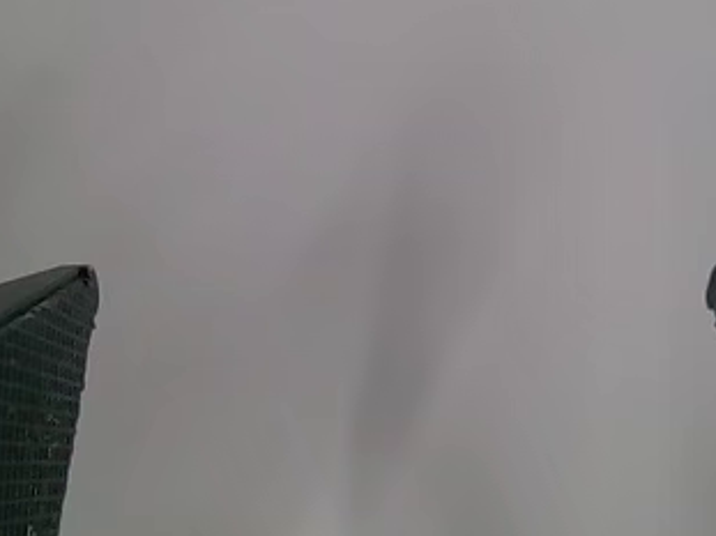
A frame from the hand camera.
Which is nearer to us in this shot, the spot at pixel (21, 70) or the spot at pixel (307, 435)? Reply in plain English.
The spot at pixel (307, 435).

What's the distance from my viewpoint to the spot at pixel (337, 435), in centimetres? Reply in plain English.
It's 16.7 centimetres away.

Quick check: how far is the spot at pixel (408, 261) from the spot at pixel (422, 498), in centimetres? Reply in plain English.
Roughly 4.7 centimetres.

